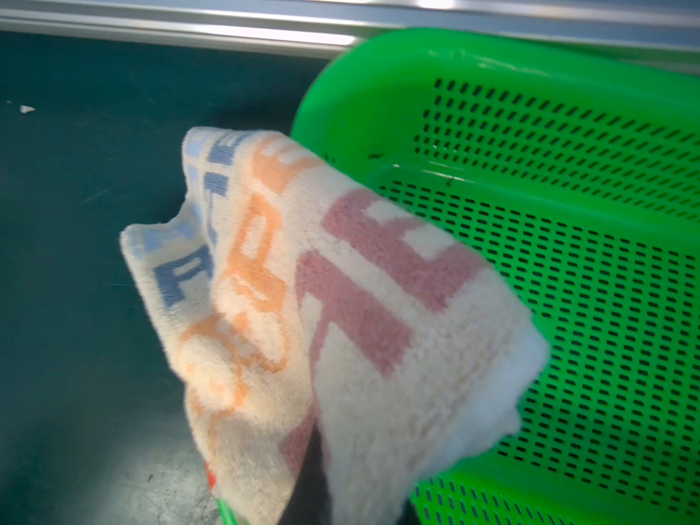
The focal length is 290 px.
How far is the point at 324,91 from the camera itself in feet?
0.465

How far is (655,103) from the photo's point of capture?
14.4 cm

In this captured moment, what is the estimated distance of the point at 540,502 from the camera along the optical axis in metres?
0.215

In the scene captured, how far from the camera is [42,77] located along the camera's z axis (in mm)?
239

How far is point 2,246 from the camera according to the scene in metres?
0.234

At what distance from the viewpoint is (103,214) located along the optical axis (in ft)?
0.772

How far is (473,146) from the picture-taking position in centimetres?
19.8

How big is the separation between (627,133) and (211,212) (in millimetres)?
217

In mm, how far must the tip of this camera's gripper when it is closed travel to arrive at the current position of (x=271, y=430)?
23

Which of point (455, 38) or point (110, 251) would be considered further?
point (110, 251)

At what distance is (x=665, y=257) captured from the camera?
0.751ft

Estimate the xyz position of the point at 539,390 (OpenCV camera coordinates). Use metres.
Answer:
(0.134, 0.085, 0.225)

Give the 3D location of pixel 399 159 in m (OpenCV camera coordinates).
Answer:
(0.037, -0.074, 0.222)

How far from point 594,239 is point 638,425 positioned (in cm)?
12.3

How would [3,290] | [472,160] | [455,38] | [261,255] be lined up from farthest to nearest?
1. [3,290]
2. [472,160]
3. [455,38]
4. [261,255]

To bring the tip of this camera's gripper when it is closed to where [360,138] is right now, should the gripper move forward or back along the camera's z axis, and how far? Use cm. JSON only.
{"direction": "forward", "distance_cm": 8.7}

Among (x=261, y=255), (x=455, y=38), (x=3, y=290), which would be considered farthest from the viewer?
(x=3, y=290)

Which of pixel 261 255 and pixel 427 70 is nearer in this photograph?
pixel 261 255

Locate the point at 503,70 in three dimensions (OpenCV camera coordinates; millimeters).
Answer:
(75, -89, 144)

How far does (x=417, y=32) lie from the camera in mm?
142

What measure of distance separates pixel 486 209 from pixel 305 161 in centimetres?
17.1

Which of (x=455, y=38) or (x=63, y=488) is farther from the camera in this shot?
(x=63, y=488)

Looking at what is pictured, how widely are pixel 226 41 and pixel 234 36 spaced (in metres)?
0.010

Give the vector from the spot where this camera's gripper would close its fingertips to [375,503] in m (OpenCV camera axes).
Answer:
(0.012, -0.001, -0.038)

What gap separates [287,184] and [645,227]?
268mm

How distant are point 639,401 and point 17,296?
1.602 ft

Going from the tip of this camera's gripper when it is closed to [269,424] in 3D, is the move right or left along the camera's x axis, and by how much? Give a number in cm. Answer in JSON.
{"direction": "left", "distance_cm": 2.1}
